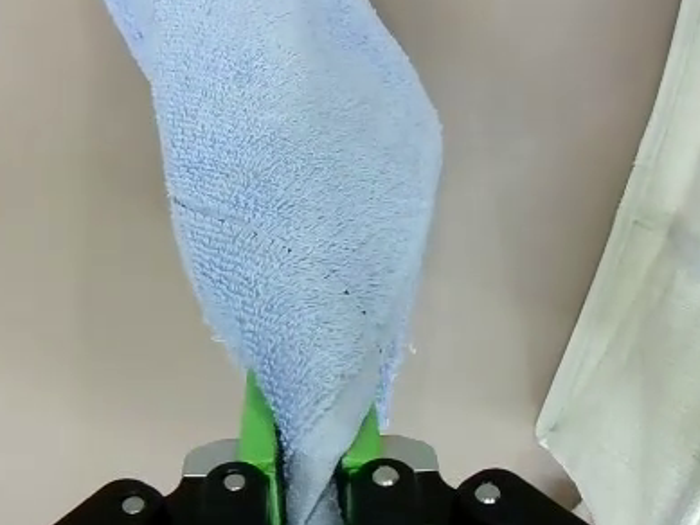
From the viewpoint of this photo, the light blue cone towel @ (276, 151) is fifteen centimetres away.
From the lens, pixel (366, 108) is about sixteen centimetres away.
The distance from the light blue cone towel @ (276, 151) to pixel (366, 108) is three centimetres.
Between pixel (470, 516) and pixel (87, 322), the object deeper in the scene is pixel (87, 322).
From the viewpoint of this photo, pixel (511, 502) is ten centimetres away.
